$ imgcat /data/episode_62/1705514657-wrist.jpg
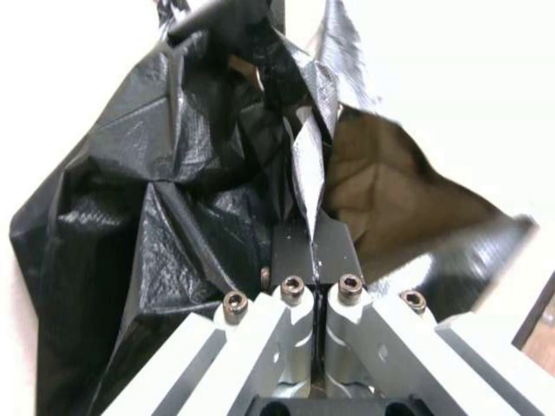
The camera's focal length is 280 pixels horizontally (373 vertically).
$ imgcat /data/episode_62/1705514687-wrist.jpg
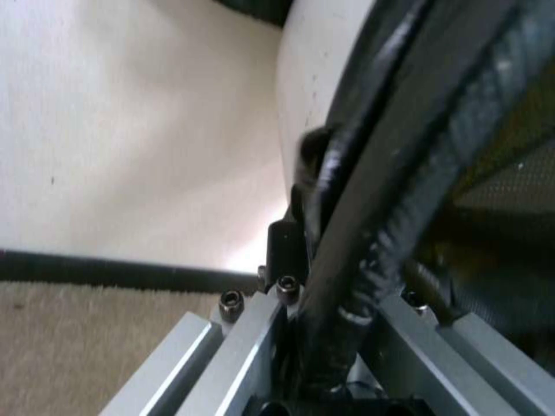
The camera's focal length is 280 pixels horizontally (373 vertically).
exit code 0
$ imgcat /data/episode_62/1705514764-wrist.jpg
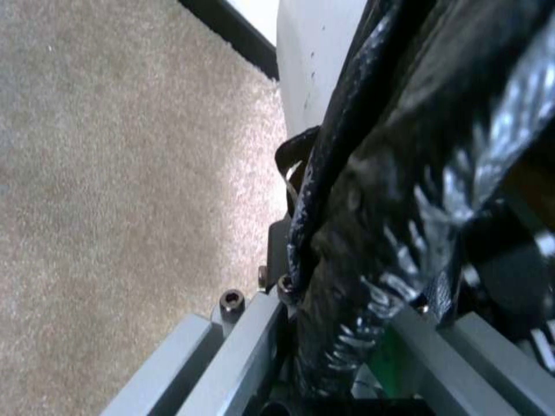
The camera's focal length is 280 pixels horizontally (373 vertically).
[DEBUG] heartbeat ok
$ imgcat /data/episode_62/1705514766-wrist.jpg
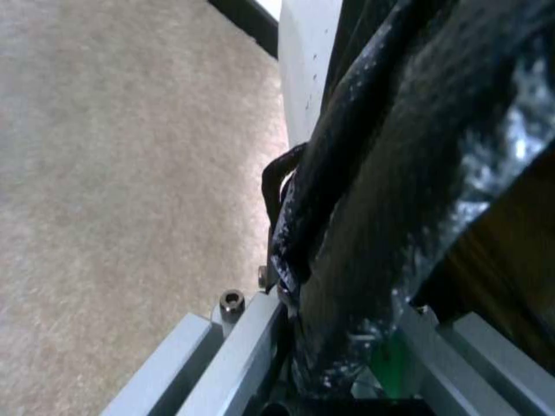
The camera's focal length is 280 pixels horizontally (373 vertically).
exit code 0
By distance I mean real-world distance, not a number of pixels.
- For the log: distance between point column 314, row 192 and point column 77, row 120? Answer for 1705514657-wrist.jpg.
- Approx. 18.8 cm
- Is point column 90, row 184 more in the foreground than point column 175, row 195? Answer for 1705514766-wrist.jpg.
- Yep
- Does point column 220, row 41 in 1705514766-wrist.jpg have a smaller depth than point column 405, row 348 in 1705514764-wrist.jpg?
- Nope
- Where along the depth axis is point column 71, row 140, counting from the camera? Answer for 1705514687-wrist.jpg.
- Approx. 30.7 cm
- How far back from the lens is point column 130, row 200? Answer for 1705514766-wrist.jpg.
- Approx. 35.8 cm
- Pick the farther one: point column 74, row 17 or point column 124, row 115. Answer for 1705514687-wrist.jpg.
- Point column 124, row 115
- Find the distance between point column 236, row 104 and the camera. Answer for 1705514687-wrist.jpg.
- Approx. 33.1 cm
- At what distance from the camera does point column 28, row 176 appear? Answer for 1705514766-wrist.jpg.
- Approx. 30.2 cm
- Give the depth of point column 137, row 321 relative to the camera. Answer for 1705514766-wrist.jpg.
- Approx. 34.5 cm
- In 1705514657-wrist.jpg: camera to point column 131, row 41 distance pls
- Approx. 22.3 cm
